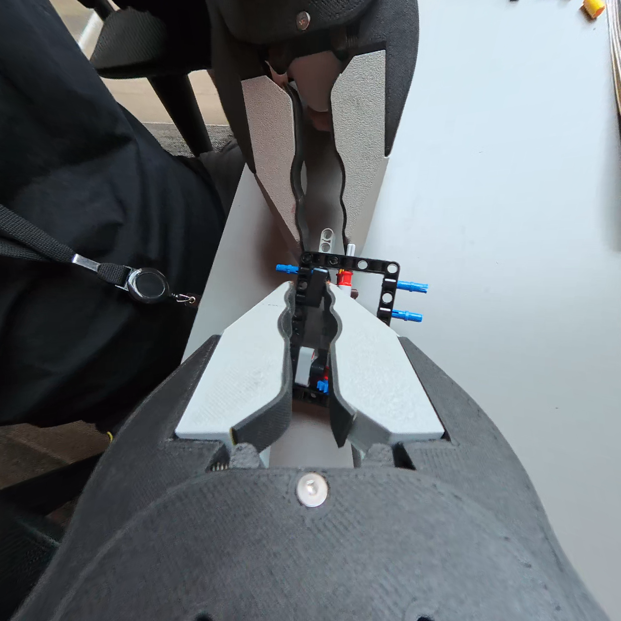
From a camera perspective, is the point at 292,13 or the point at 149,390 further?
the point at 149,390

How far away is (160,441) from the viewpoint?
62mm

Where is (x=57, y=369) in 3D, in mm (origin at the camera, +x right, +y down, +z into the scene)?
(-202, 47, 208)

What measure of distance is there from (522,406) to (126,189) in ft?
1.079

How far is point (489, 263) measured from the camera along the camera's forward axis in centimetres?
17.3

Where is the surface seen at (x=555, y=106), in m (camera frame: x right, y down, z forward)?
(0.176, -0.146, 0.187)

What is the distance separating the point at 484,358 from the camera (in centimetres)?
16.2

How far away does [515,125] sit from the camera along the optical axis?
19.0 cm

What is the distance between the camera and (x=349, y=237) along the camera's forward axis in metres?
0.148

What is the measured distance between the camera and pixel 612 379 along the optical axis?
0.147 meters

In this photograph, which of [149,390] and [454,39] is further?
[149,390]

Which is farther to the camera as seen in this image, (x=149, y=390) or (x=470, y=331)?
(x=149, y=390)

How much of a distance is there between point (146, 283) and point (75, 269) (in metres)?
0.047

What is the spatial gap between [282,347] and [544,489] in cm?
17.0

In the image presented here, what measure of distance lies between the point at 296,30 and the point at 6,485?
155.4cm

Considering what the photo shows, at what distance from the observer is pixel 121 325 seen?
0.221 metres

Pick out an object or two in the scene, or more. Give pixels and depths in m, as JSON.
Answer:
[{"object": "lanyard strap", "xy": [30, 242], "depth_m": 0.167}]

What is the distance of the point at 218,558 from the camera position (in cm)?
4.1
